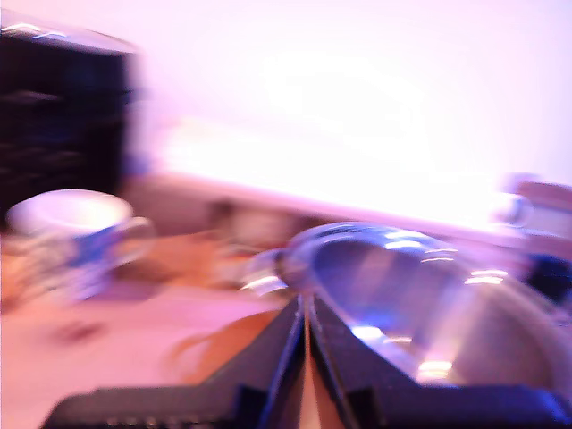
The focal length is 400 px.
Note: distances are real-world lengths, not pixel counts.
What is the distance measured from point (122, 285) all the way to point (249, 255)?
138mm

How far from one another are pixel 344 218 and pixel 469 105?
0.518 m

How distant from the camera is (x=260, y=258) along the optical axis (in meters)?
0.476

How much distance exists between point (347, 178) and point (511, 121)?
1.727 feet

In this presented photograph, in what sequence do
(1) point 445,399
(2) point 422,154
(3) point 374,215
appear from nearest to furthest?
(1) point 445,399, (3) point 374,215, (2) point 422,154

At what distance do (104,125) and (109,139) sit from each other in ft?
0.056

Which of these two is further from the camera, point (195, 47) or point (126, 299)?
point (195, 47)

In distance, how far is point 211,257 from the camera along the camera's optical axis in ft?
1.701

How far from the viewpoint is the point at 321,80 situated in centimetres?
72.0

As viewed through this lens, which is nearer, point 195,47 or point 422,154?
point 195,47

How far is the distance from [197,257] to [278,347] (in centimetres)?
43.1

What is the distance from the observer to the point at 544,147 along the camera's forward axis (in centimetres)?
90.4

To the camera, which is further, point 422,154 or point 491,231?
point 422,154

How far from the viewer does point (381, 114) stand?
776 millimetres

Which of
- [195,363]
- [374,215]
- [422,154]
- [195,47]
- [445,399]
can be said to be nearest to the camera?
[445,399]

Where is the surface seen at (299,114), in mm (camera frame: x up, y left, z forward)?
(197, -7, 736)

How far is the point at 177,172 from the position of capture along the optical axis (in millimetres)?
393

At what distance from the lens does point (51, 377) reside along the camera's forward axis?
302 mm

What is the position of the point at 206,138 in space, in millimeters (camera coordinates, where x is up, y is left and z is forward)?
(104, 111, 496)

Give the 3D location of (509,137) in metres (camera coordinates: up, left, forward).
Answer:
(0.183, -0.456, 0.869)

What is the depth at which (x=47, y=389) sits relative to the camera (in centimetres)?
29.2

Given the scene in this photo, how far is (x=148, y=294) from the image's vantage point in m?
0.420

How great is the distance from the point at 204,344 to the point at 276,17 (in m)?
0.529
